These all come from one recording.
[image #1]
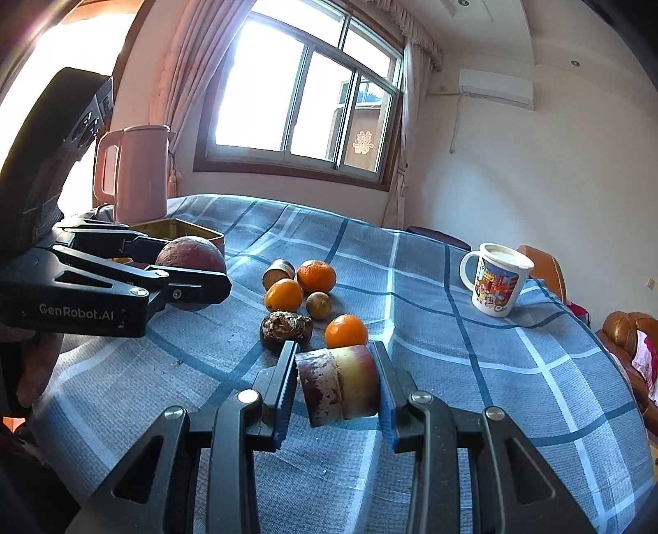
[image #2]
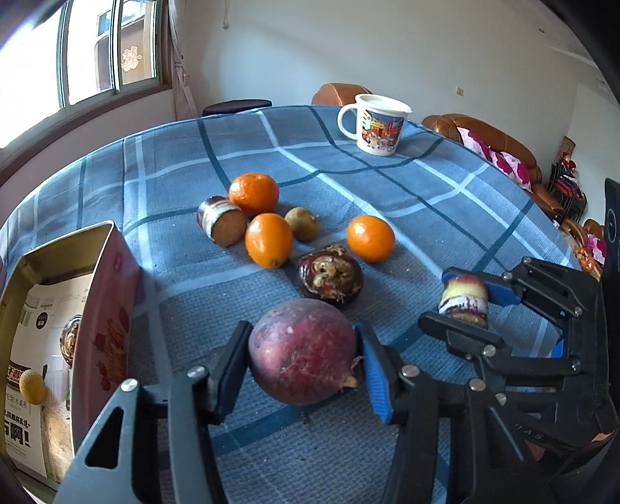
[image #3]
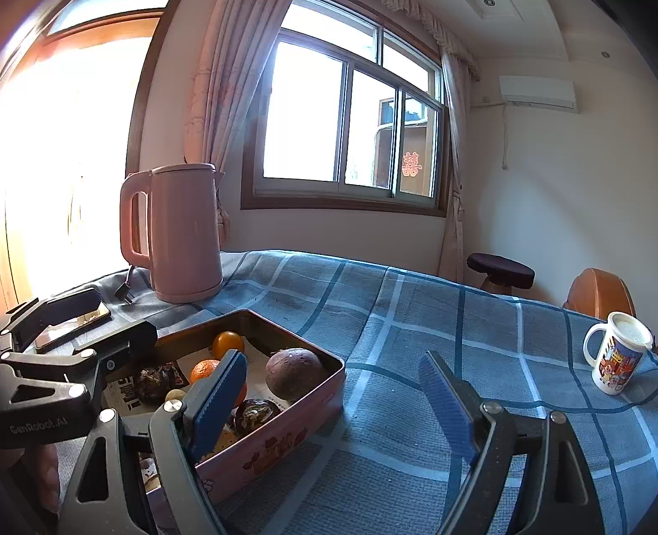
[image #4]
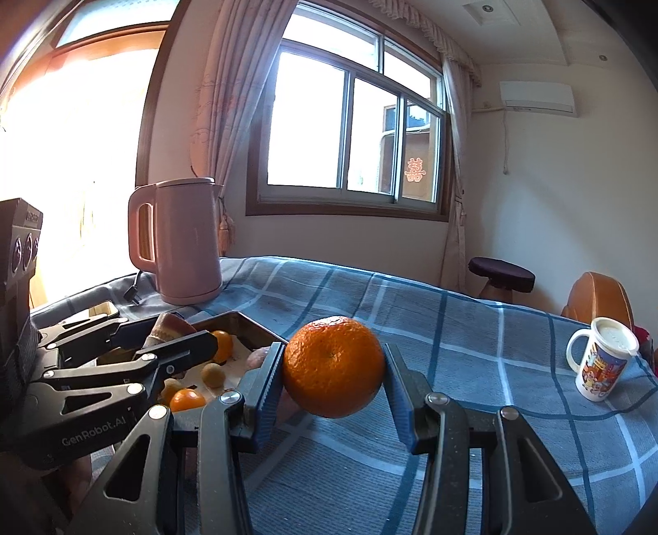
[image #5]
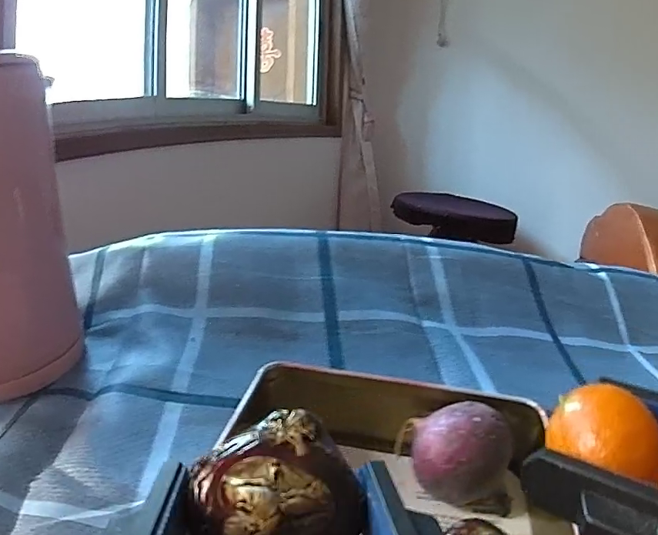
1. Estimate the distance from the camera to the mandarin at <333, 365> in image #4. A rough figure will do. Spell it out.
Nine centimetres
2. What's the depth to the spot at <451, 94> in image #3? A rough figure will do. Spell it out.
One hundred sixty-seven centimetres
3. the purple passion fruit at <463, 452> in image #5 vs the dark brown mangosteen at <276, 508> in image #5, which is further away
The purple passion fruit
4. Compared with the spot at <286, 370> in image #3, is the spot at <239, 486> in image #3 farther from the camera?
No
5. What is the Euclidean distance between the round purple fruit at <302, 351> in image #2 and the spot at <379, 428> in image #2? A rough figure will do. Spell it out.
Seven centimetres
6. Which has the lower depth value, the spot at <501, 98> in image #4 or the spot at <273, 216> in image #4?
The spot at <273, 216> in image #4
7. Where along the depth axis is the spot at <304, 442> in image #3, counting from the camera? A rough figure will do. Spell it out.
Sixteen centimetres
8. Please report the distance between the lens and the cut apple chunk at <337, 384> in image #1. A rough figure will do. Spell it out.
Nine centimetres
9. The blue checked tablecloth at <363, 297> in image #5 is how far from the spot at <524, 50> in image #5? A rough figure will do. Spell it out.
Two hundred thirty-seven centimetres
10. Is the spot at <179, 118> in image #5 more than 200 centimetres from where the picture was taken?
No
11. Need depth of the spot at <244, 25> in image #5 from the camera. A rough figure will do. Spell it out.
One hundred sixty-eight centimetres
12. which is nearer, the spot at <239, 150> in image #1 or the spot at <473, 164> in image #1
The spot at <239, 150> in image #1
